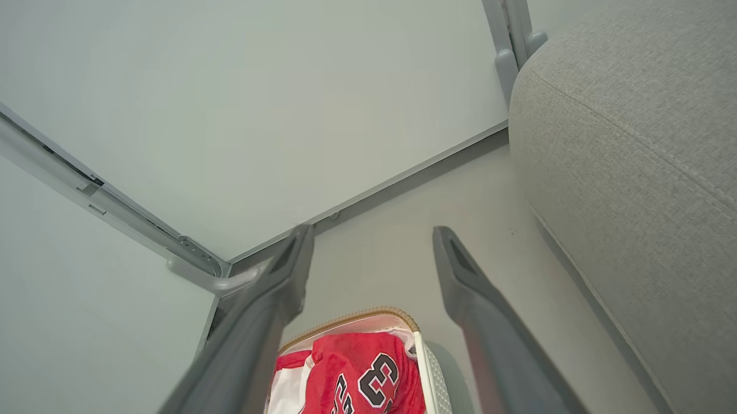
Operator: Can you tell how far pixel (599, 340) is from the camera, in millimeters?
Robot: Roughly 417 millimeters.
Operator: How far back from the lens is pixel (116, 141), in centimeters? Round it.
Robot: Roughly 67 centimeters.
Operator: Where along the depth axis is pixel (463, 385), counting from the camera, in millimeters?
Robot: Roughly 465 millimeters.
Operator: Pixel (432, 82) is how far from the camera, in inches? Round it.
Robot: Roughly 25 inches.
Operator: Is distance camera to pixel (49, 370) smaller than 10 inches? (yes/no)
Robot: No.
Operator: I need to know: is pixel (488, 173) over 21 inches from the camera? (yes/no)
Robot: Yes.
